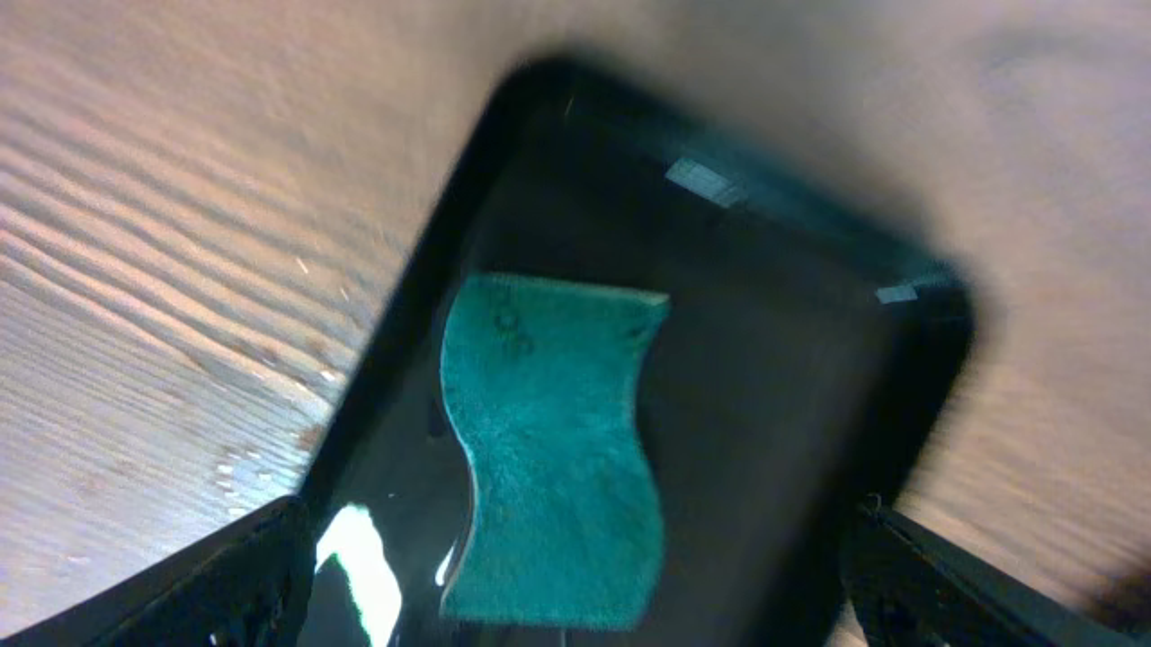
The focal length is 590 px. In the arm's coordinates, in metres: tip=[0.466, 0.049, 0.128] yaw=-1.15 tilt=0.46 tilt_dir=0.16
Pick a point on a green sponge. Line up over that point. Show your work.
Green sponge: at (545, 338)
Where the gripper would land: (537, 421)
Gap right in the image ≈ 0.003 m
Gap up in the image ≈ 0.028 m
Image right, in the arm's axes = (cos(yaw), sin(yaw)) = (cos(-1.15), sin(-1.15)) = (0.408, -0.913)
Image up, in the arm's axes = (-sin(yaw), cos(yaw)) = (0.913, 0.408)
Move = gap right · image right + gap up · image up = 0.003 · (0.408, -0.913) + 0.028 · (0.913, 0.408) = (0.027, 0.009) m
Goal = tip + move = (0.466, 0.049) + (0.027, 0.009) = (0.493, 0.058) m
Length of the move = √(0.027² + 0.009²) = 0.028 m
Lined up to begin with (within 0.02 m)? 0.028 ≥ 0.02, so no
